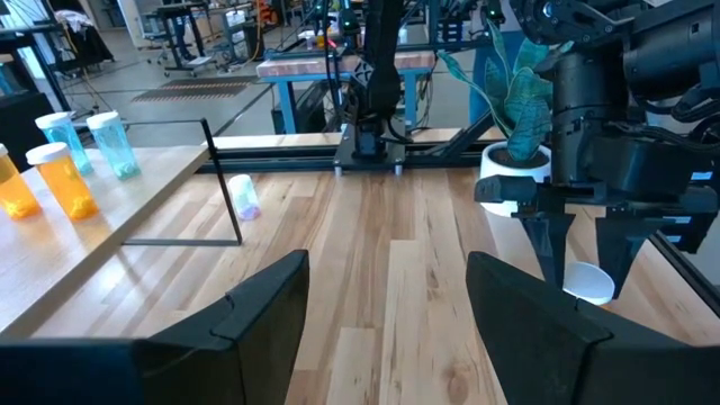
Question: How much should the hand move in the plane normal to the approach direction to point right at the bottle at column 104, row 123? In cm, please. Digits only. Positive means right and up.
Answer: (-26.2, 1.1)

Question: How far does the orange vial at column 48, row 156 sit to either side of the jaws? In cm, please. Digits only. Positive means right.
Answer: -26.1

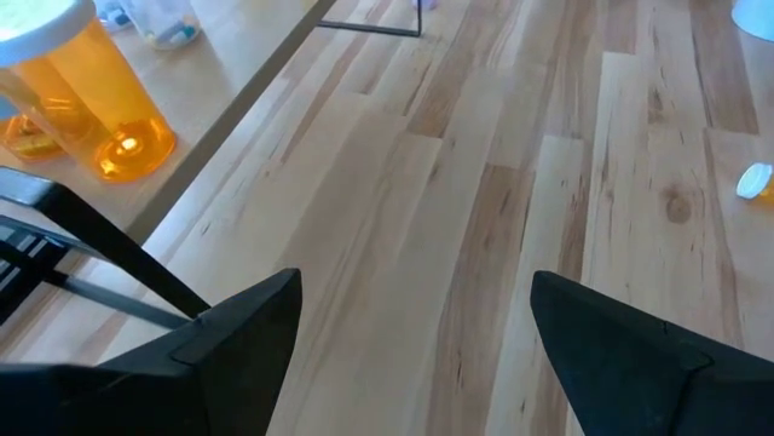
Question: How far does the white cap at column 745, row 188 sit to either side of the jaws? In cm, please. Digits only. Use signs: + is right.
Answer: 27.1

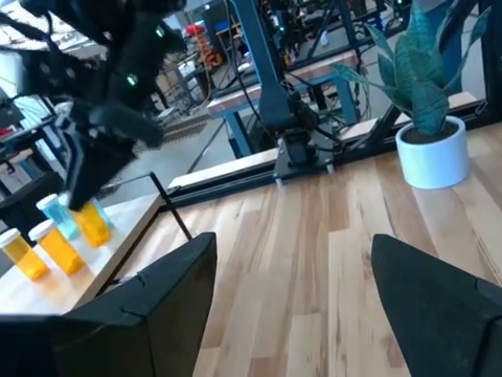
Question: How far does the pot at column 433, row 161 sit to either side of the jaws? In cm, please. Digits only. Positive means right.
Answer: 22.3

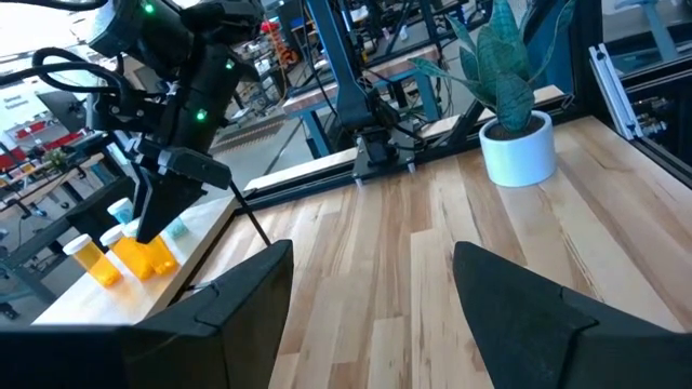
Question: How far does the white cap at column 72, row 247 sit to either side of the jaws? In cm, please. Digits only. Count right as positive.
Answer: -31.2

